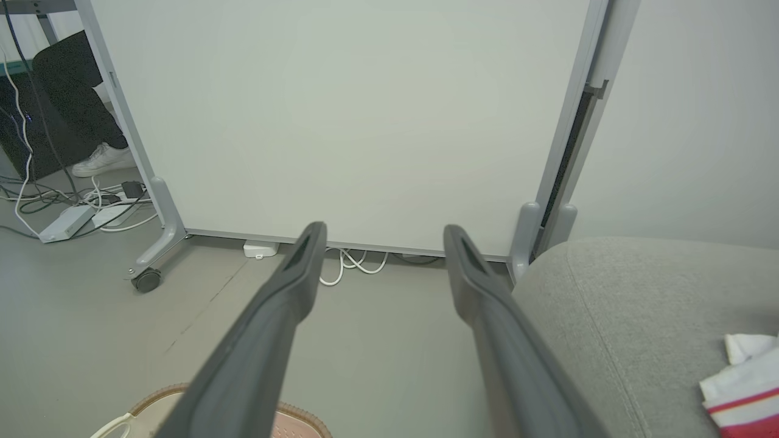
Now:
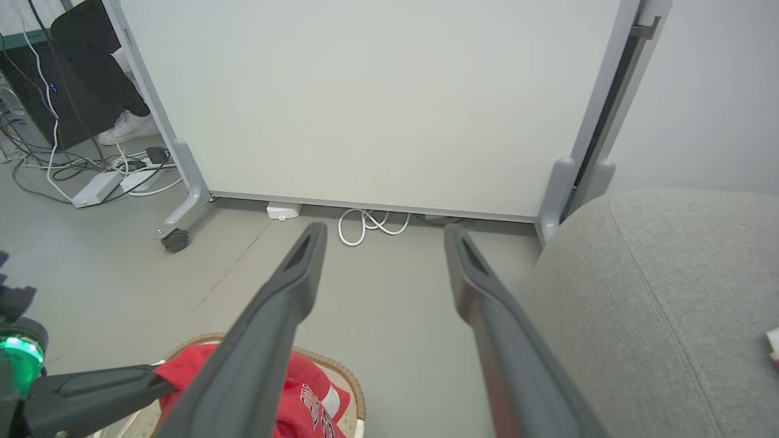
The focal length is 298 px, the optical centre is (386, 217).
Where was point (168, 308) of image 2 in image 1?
[135, 353]
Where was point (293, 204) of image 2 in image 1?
[270, 242]
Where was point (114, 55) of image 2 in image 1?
[96, 88]
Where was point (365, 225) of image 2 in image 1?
[343, 264]
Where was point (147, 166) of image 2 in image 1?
[121, 201]
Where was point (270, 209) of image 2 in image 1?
[247, 247]
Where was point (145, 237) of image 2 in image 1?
[114, 277]
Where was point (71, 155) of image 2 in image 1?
[42, 187]
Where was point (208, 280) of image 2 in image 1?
[179, 322]
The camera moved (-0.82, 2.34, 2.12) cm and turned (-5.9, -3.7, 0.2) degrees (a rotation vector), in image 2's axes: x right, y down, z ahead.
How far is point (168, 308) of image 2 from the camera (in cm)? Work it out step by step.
Same point in image 1: (135, 353)
Lens distortion: too large to triangulate
Depth by eye ≈ 65.3 cm
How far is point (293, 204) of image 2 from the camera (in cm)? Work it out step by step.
Same point in image 1: (270, 242)
Lens distortion: small
With the camera's turn undone = (270, 242) rotated by (5.9, 3.7, -0.2) degrees = (292, 211)
Disparity in y = 211 - 204 = 7 px, too small to triangulate
Depth by eye ≈ 88.8 cm
